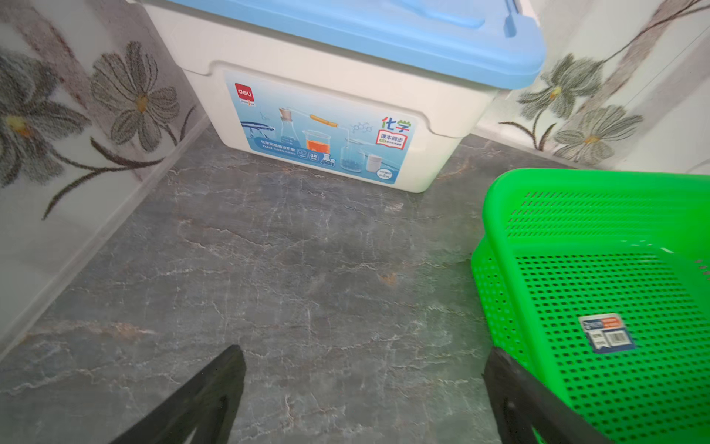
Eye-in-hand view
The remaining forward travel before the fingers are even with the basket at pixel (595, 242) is 20.7 centimeters.
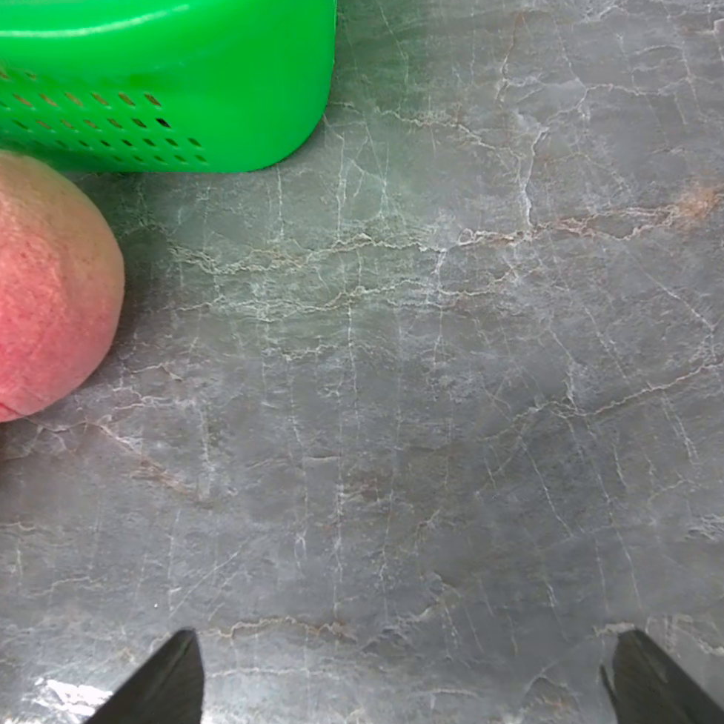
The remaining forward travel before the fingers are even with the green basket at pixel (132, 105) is 9.5 centimeters.
